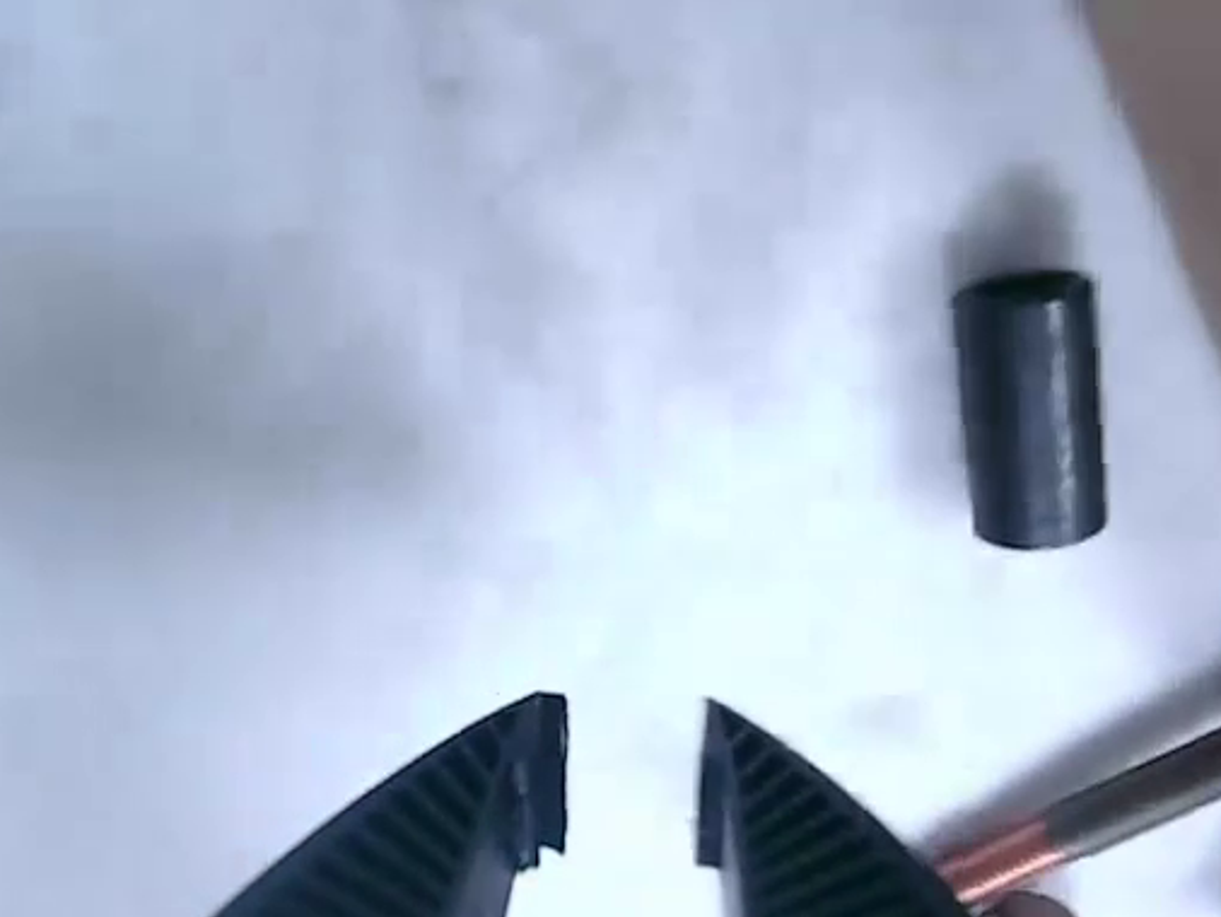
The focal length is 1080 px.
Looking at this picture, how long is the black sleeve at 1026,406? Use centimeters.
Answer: 4
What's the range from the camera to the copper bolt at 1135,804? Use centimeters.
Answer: 17
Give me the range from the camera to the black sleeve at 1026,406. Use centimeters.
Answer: 14
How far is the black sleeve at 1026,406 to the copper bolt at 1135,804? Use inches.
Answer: 3
